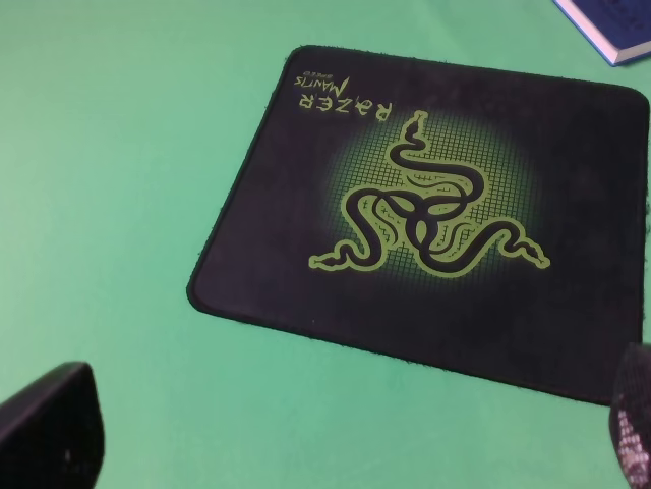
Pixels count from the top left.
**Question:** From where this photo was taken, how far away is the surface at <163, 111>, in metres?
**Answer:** Approximately 0.481 m.

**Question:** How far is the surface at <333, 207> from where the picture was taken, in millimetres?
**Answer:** The surface at <333, 207> sits about 425 mm away.

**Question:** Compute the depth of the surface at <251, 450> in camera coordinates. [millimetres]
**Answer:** Somewhere near 346 mm.

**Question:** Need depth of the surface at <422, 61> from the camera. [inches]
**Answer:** 19.4 in or so.

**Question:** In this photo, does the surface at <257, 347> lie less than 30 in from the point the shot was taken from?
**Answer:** Yes.

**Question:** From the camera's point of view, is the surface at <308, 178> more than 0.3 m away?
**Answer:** Yes.

